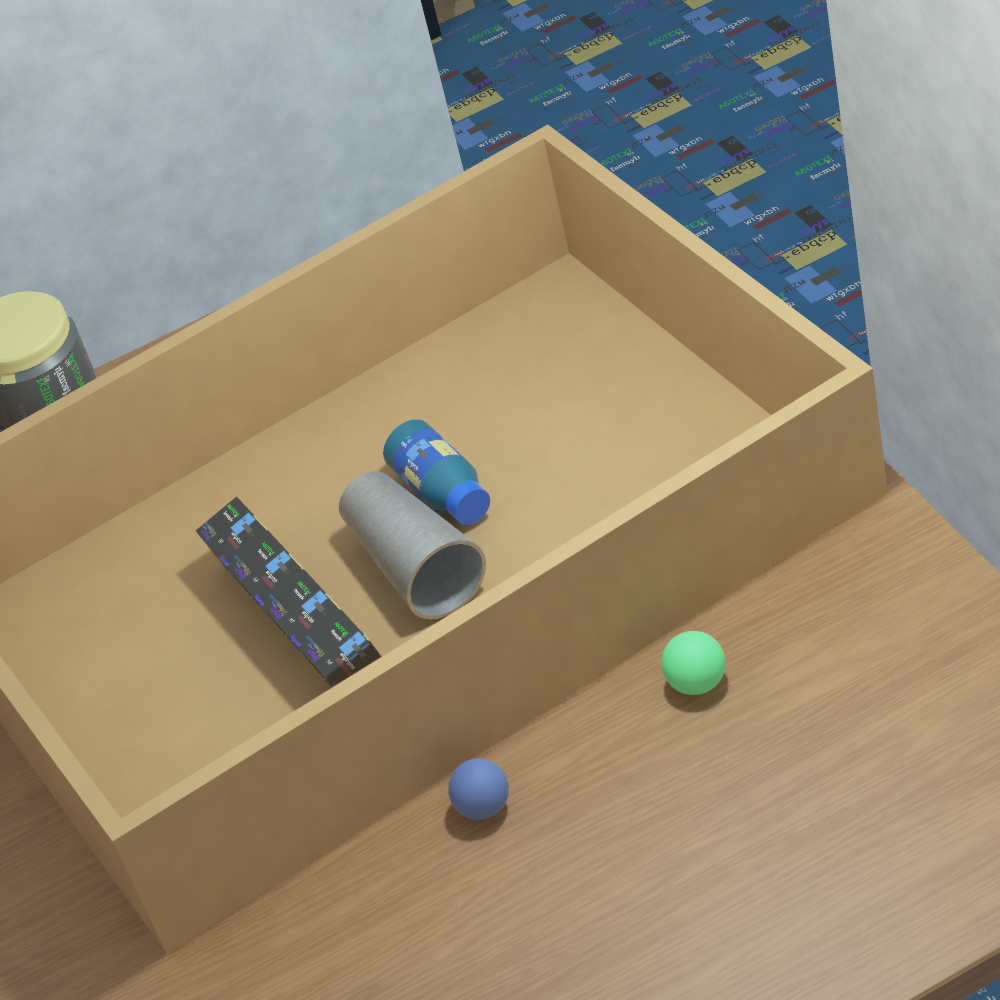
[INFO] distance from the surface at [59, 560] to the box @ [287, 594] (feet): 0.8
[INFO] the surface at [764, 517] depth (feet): 5.8
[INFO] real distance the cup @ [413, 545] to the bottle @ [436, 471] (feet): 0.3
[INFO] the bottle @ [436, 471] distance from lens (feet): 6.1
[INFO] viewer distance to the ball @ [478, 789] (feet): 5.4
